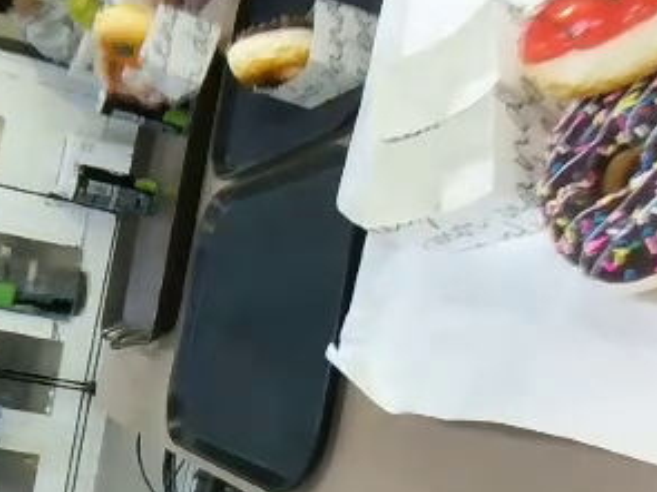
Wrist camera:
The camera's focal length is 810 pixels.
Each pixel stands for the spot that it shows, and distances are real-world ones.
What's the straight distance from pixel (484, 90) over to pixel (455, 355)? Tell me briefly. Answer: Estimated: 13.1 cm.
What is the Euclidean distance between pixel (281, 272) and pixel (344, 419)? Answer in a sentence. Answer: My estimate is 17.0 cm.
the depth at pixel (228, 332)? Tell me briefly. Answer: Looks like 73.0 cm.
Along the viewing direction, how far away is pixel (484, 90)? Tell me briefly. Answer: About 38.6 cm from the camera.
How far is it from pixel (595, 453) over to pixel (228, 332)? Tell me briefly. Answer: ~44.7 cm
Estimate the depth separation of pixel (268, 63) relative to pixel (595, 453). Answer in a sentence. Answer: It's 27.0 cm farther away.
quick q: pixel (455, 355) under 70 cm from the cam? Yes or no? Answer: Yes
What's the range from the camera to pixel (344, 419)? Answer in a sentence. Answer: The camera is 52.8 cm from pixel (344, 419).
